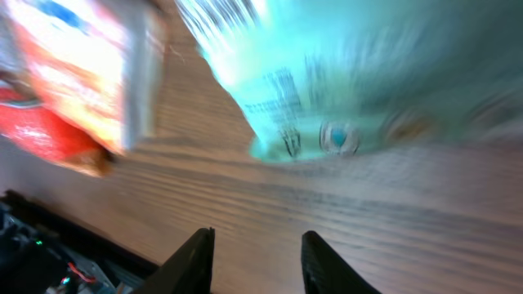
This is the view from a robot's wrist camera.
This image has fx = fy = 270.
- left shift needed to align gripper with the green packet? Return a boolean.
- false
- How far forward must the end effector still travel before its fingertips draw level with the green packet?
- 1.7 centimeters
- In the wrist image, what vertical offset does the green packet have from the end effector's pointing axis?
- up by 5.6 centimeters
